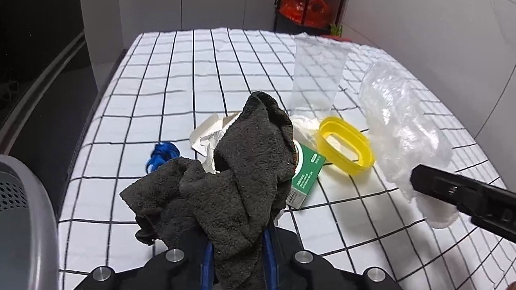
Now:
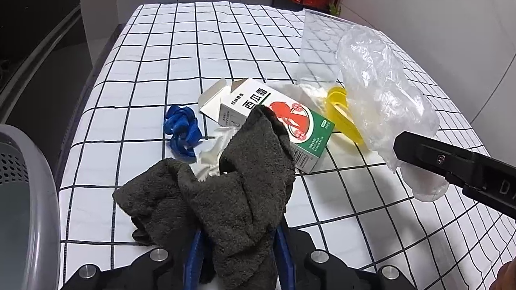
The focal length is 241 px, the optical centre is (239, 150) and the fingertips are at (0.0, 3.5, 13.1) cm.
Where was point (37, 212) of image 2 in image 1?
[37, 242]
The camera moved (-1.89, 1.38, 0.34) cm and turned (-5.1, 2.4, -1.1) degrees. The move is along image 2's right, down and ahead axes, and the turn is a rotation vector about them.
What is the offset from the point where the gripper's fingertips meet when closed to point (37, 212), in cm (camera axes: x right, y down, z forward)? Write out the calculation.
In image 1: (37, 242)
Lens distortion: too large to triangulate
Estimated depth ≈ 12.2 cm
Right of the camera ≈ -14.4 cm
Down from the camera ≈ 4.4 cm
Offset = (right, down, depth) - fingertips = (-14.4, 4.4, 12.2) - (0.0, 3.5, 13.1) = (-14.4, 0.9, -0.9) cm
Would closing now pinch that exact spot? no
